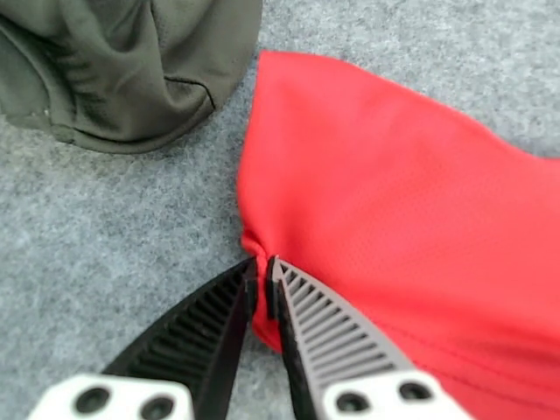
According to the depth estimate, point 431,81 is 140 millimetres from the camera.
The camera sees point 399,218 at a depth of 122 millimetres.
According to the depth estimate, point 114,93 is 116 millimetres from the camera.
